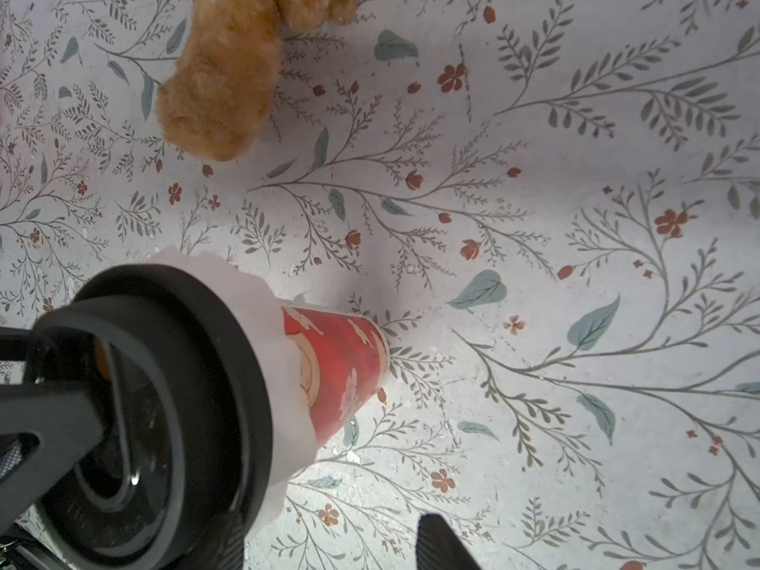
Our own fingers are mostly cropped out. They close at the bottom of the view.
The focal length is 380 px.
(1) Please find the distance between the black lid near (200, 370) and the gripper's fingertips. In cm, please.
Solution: Around 5.1 centimetres to the black lid near (200, 370).
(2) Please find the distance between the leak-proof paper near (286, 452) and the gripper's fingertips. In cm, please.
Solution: Around 2.5 centimetres to the leak-proof paper near (286, 452).
